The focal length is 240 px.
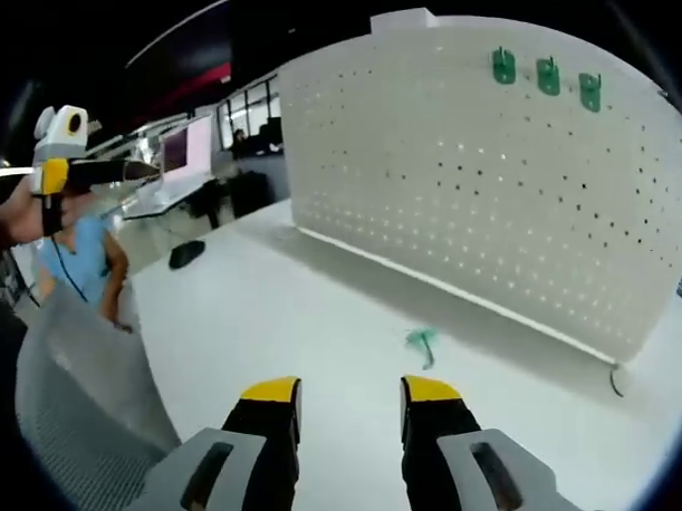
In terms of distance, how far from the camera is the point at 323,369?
229 mm

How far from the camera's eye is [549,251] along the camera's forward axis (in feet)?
0.648

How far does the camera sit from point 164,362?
0.740 feet

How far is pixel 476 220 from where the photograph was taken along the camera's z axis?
25.6 centimetres

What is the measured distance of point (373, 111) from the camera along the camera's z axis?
0.281 m

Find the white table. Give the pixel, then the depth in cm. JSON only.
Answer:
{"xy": [313, 327], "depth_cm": 28.2}

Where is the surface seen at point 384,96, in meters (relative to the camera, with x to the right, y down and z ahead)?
(0.055, -0.213, 0.260)

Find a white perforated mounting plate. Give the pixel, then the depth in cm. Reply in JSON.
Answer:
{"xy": [491, 182], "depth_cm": 22.3}

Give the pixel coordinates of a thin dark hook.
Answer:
(614, 382)

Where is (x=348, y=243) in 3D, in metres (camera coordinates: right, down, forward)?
(0.014, -0.021, 0.434)

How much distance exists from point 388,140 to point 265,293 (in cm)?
28.4

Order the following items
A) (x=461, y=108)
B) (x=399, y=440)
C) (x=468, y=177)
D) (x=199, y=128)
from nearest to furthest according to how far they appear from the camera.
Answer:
(x=399, y=440), (x=461, y=108), (x=468, y=177), (x=199, y=128)

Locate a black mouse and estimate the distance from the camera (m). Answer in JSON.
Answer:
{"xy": [188, 254], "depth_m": 0.440}

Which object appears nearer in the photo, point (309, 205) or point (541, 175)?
point (541, 175)

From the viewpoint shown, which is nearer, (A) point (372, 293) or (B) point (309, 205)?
(A) point (372, 293)

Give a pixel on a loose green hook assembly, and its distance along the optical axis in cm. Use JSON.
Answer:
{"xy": [422, 344], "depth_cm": 24.7}

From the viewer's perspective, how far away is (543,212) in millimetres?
189

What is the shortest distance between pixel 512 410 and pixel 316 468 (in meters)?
0.199

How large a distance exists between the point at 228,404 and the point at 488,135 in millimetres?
401

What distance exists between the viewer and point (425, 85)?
8.57 inches

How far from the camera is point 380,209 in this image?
0.352 m
